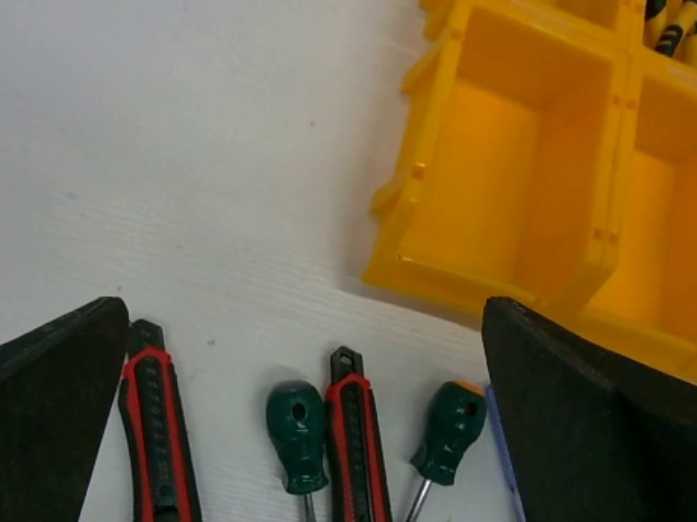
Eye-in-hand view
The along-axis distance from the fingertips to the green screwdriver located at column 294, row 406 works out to 5 centimetres.
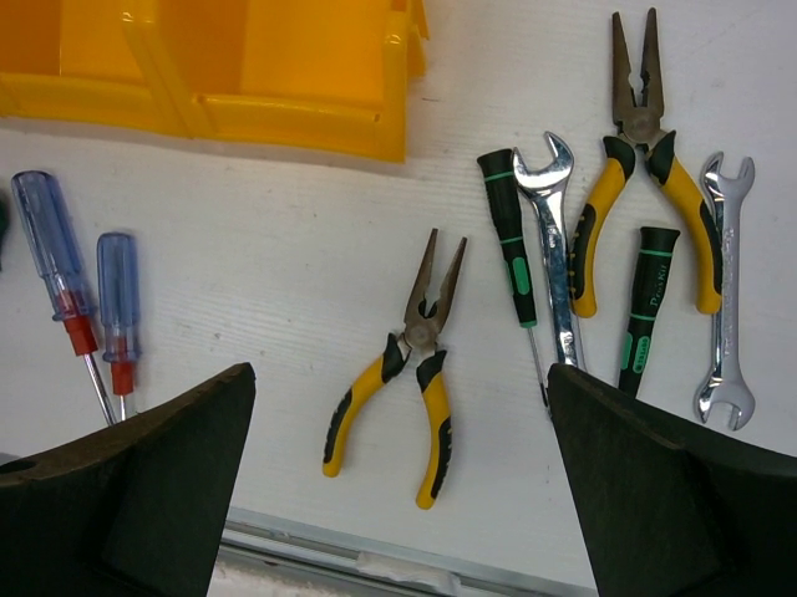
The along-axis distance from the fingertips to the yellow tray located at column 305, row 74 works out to 20 centimetres.
